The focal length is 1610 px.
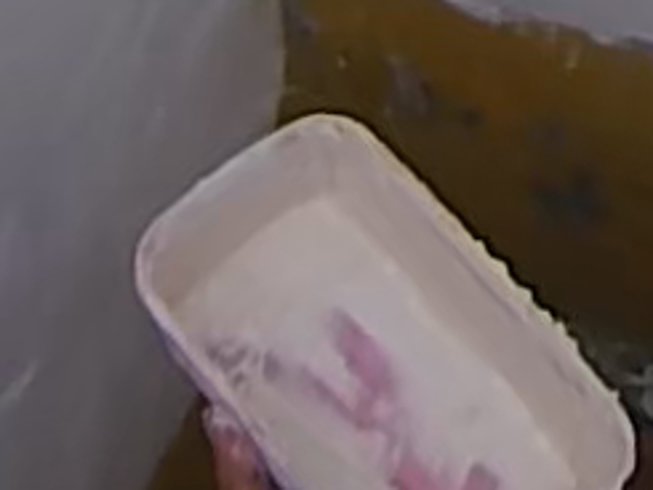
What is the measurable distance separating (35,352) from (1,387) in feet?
0.107

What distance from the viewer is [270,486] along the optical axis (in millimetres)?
628

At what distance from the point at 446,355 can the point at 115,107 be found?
284 mm

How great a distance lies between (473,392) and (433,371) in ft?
0.061

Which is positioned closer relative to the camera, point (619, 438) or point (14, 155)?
point (619, 438)

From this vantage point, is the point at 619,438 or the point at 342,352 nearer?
the point at 619,438

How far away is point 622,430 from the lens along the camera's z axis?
58.4 centimetres

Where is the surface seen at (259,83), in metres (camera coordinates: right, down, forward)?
(-0.044, -0.108, 1.082)

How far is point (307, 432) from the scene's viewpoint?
65.2cm

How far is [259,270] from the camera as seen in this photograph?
67.1 centimetres

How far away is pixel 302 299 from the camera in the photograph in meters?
0.668

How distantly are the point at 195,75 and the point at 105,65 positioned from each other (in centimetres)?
14.4

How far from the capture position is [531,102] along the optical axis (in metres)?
1.136

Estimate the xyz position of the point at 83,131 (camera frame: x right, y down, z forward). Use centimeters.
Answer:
(-12.3, -5.8, 83.3)

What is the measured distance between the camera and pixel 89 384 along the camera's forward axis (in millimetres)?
969

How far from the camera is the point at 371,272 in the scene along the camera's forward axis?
67.0 centimetres

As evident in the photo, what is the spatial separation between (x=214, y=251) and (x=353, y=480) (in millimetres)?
110

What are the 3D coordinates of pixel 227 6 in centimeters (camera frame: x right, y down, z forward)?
(-5.9, -14.4, 97.2)

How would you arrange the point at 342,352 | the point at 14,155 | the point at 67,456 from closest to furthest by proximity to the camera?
1. the point at 342,352
2. the point at 14,155
3. the point at 67,456

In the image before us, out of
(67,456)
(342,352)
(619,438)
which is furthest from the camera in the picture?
(67,456)

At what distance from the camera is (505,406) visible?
2.150 ft

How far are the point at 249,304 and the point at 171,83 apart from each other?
300 millimetres
